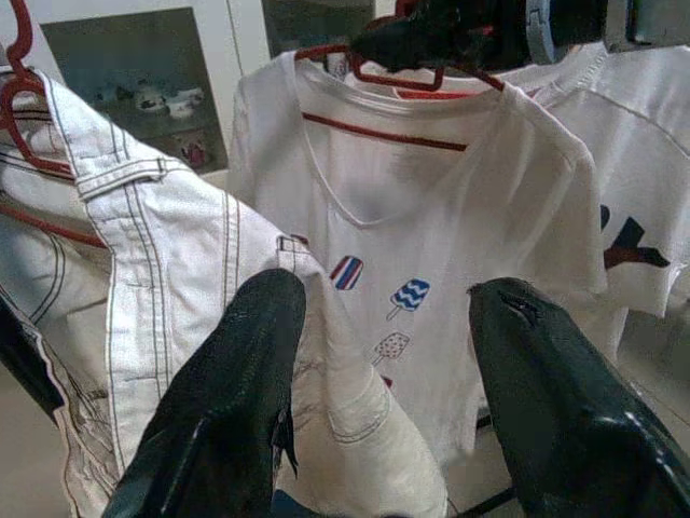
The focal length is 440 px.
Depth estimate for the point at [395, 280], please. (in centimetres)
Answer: 45.4
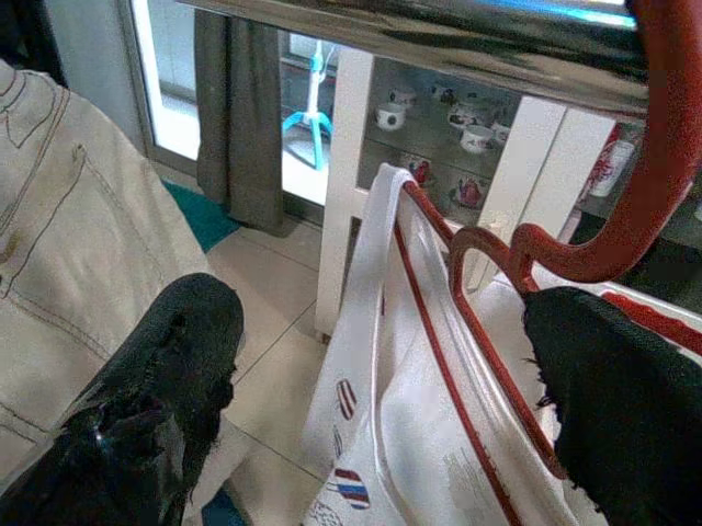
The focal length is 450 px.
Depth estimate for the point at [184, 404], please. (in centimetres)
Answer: 7.0
